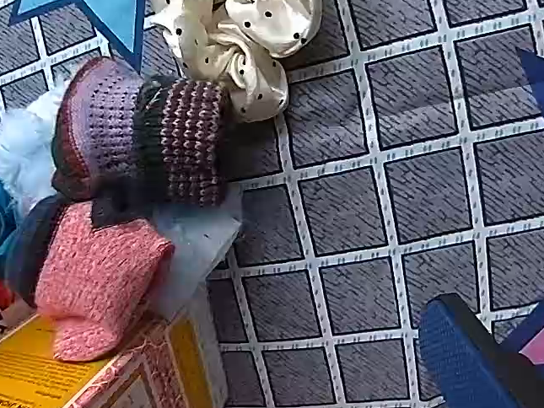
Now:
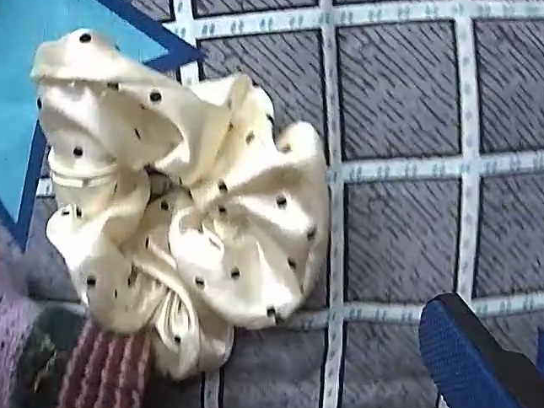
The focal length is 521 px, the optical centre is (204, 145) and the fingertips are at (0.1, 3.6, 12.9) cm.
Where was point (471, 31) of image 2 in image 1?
out of view
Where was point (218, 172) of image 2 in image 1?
out of view
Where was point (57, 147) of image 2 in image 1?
out of view
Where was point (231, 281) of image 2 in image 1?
[266, 18]
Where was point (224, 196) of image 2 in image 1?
out of view
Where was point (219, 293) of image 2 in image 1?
[261, 28]
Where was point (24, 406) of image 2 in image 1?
[141, 132]
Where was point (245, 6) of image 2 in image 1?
out of view
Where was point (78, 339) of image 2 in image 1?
[175, 82]
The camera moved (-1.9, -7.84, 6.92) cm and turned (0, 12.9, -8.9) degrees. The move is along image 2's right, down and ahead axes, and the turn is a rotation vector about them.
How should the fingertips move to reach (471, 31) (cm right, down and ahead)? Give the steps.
In image 1: out of view, so can't triangulate
Estimated depth ≈ 12.4 cm
Right of the camera ≈ 7.2 cm
Down from the camera ≈ -3.1 cm
From the fingertips = (right, down, depth) − fingertips = (7.2, -3.1, 12.4) − (0.1, 3.6, 12.9) = (7.1, -6.7, -0.5) cm
Between the fingers? no
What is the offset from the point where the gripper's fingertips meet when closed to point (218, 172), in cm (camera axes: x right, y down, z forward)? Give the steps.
In image 1: out of view, so can't triangulate
Estimated depth ≈ 11.8 cm
Right of the camera = (x − centre x) × depth ÷ focal length = (218 − 204) × 11.8 ÷ 521 = 0.3 cm
Down from the camera = (y − centre y) × depth ÷ focal length = (172 − 145) × 11.8 ÷ 521 = 0.6 cm
From the fingertips = (right, down, depth) − fingertips = (0.3, 0.6, 11.8) − (0.1, 3.6, 12.9) = (0.2, -3.0, -1.1) cm
Between the fingers? no
